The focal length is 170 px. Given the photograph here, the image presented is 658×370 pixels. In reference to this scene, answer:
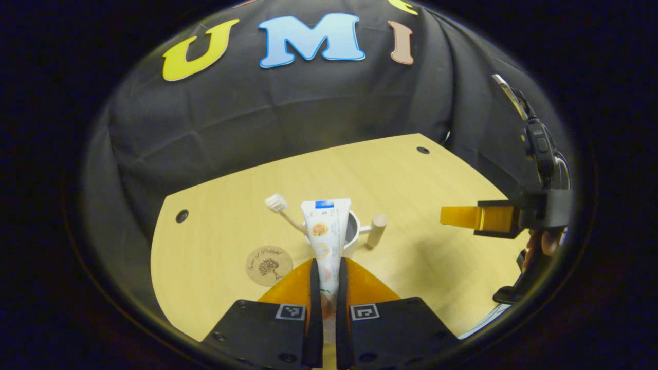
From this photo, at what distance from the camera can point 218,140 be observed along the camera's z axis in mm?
493

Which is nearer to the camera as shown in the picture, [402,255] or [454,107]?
[402,255]

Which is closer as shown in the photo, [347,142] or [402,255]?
[402,255]

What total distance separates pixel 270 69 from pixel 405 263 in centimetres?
70.8

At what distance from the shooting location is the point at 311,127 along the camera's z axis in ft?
1.94

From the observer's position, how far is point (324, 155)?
1.768 ft

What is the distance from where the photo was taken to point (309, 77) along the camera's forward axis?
0.45 meters

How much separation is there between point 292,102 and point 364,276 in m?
0.60

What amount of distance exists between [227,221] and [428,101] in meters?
1.01

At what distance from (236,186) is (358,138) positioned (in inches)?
21.18

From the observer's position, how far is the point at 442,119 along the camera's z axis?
72.8cm

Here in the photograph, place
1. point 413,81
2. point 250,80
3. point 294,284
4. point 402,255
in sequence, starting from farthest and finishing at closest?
point 413,81, point 250,80, point 402,255, point 294,284

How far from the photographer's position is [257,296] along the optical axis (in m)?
0.21

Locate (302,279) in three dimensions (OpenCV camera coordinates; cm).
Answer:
(-1.9, 7.6, 10.1)

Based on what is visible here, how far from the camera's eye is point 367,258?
0.882ft

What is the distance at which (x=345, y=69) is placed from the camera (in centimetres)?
45.6

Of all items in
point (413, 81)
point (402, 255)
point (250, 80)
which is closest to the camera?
point (402, 255)

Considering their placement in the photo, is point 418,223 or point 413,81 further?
point 413,81

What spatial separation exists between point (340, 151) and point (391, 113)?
0.36 meters

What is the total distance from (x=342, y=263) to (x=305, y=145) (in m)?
0.59

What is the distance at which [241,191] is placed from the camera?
0.42m

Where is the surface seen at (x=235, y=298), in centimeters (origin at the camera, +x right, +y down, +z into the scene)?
(-16.9, 22.7, 19.4)

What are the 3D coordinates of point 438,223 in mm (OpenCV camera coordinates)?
(250, 93, 308)
